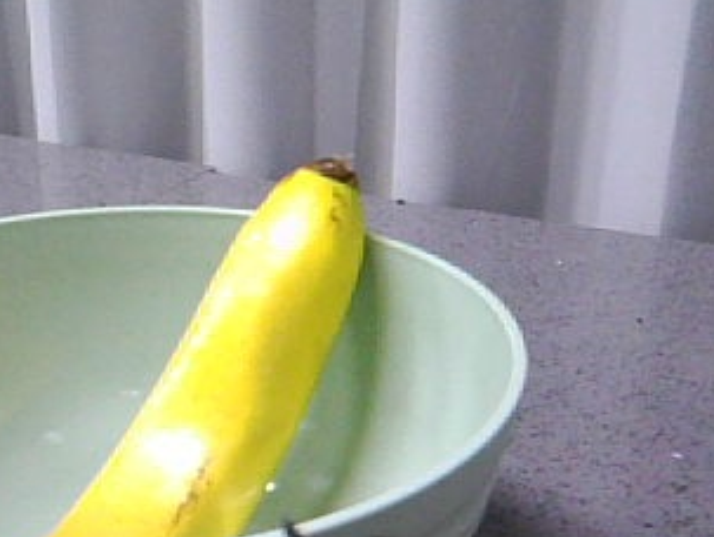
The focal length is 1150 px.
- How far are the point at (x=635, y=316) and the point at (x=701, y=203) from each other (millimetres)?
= 139
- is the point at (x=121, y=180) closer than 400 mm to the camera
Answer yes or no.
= No.
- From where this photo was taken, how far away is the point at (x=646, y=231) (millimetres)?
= 671
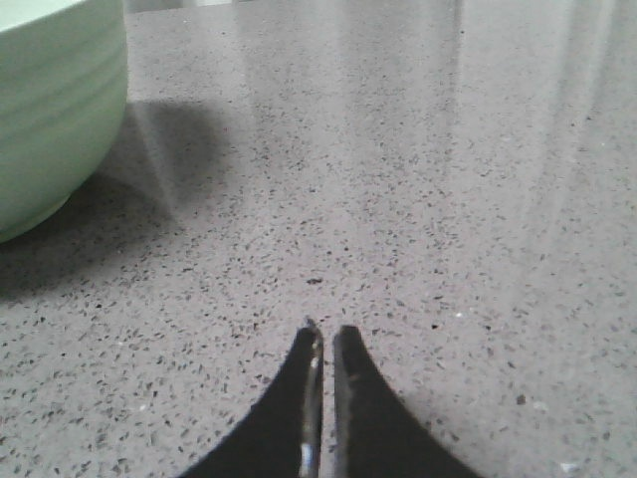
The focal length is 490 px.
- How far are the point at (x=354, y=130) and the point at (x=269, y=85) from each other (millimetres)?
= 106
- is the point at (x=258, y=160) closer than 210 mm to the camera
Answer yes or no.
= No.
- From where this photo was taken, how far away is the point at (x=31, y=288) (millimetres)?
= 203
